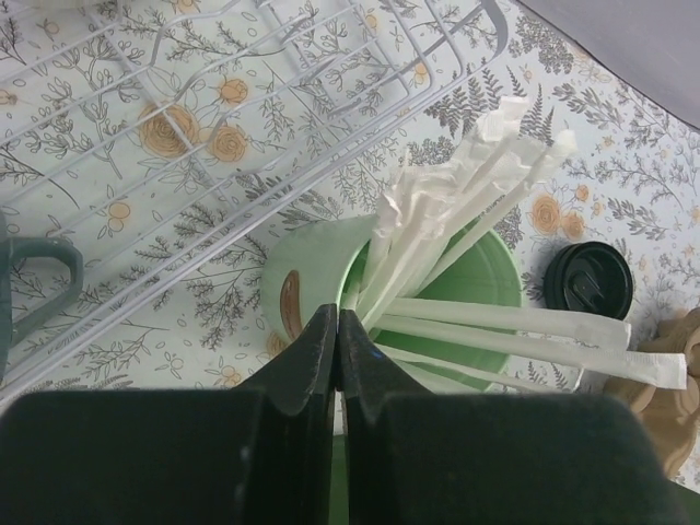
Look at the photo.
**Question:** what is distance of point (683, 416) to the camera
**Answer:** 44.2 cm

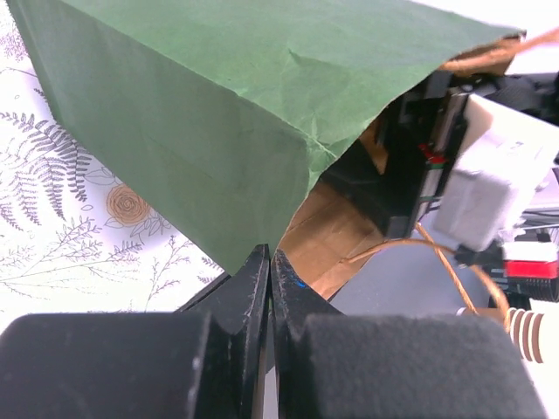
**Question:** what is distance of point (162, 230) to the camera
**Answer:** 33.9 cm

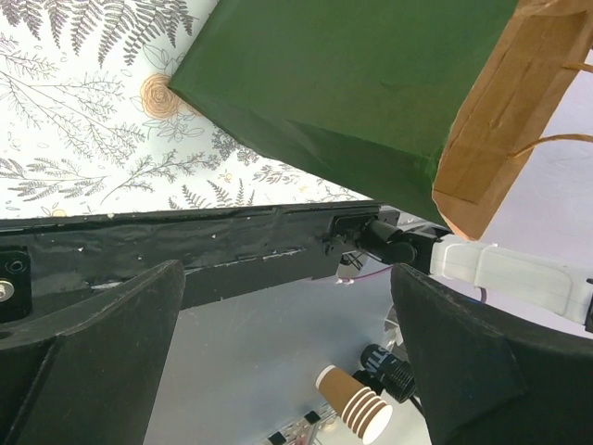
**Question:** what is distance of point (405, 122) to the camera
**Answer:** 16.5 cm

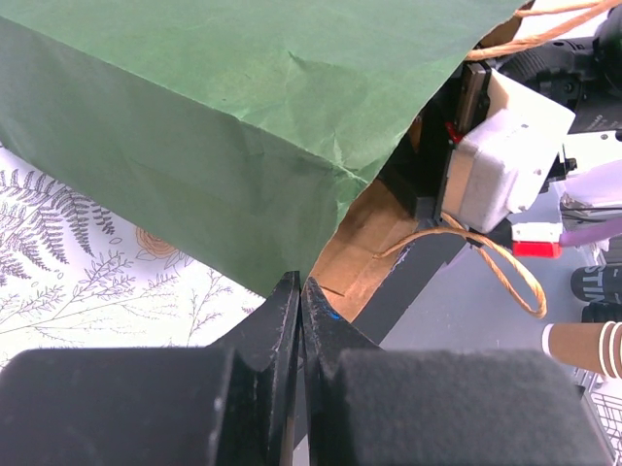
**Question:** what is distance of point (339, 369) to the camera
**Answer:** 3.8 cm

